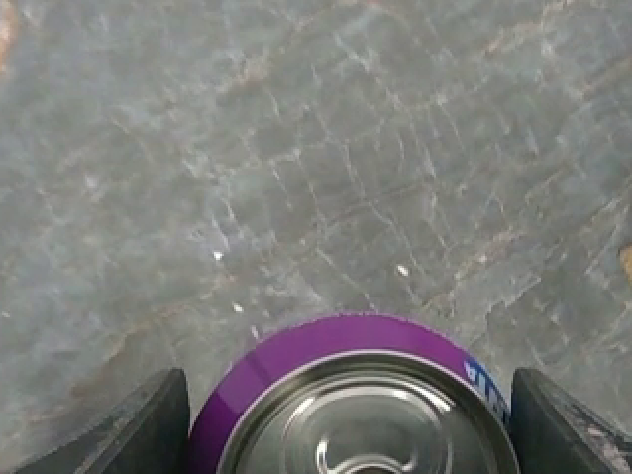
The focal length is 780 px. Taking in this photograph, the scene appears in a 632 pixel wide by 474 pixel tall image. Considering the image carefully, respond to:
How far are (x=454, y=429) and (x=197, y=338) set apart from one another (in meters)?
0.213

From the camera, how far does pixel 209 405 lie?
13.3 centimetres

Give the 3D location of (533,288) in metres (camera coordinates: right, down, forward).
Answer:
(0.095, 0.023, 0.333)

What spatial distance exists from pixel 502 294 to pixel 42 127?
8.27 inches

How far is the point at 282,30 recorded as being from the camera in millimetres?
346

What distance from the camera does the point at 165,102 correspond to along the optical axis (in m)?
0.342

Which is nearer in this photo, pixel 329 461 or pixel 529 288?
pixel 329 461

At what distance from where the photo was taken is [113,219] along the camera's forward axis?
33.5cm

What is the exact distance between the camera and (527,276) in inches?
13.12

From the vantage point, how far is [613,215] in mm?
337

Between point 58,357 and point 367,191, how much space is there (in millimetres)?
148

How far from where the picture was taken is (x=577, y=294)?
1.090 ft

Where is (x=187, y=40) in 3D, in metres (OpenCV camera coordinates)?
(-0.055, -0.085, 0.345)

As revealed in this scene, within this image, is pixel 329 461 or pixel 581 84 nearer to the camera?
pixel 329 461

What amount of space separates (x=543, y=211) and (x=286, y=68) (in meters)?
0.129

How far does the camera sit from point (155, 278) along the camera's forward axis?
33.2 centimetres

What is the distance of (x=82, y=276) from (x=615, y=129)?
0.793 feet

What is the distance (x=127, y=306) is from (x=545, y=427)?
0.242 meters

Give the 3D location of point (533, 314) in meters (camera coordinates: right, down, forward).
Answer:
(0.095, 0.034, 0.331)

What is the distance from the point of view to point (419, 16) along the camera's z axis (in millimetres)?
348

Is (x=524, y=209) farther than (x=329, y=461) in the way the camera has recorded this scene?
Yes
